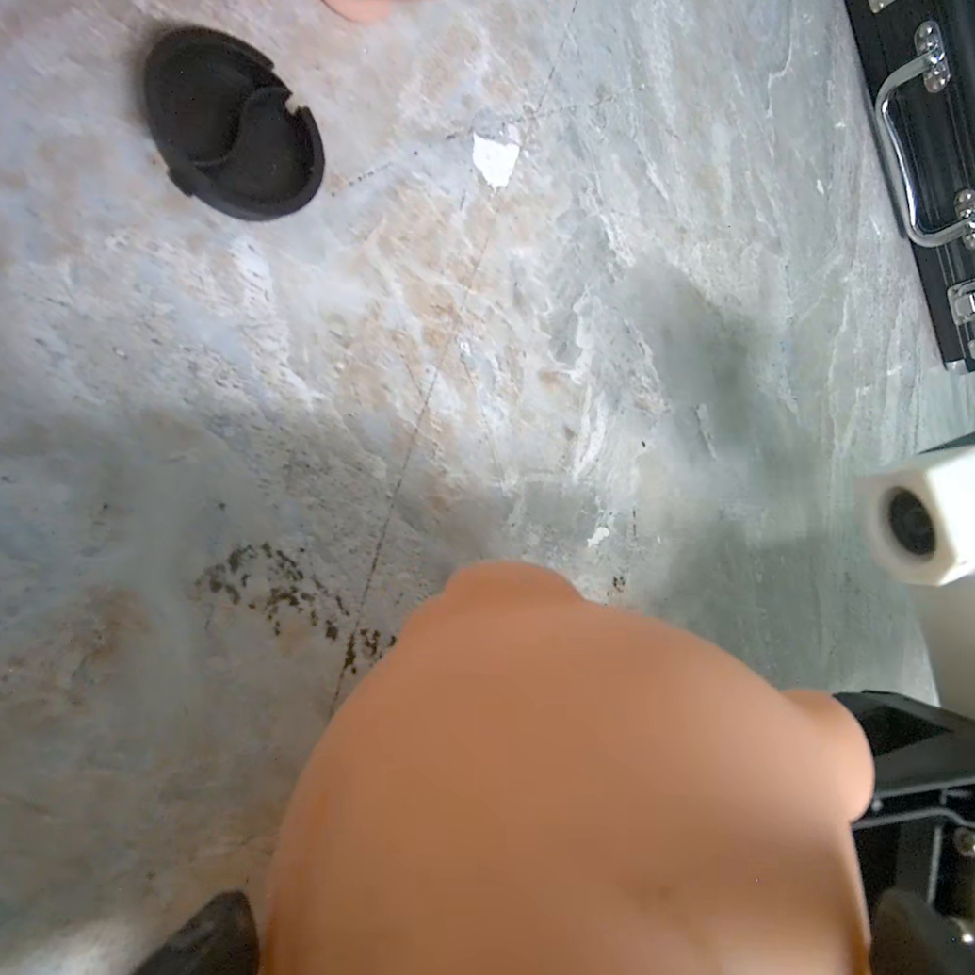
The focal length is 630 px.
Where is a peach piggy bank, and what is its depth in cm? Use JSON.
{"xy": [563, 916], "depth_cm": 7.5}
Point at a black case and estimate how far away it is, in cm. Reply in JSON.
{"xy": [972, 127], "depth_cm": 39.7}
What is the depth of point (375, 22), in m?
0.17
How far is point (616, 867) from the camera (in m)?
0.08
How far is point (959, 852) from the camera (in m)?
0.16
